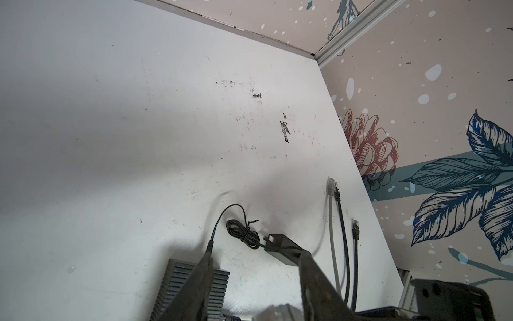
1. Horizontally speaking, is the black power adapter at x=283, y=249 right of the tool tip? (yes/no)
Yes.
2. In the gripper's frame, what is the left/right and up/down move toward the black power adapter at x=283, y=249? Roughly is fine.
4 cm right; 14 cm down.
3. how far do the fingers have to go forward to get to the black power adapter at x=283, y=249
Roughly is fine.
11 cm.
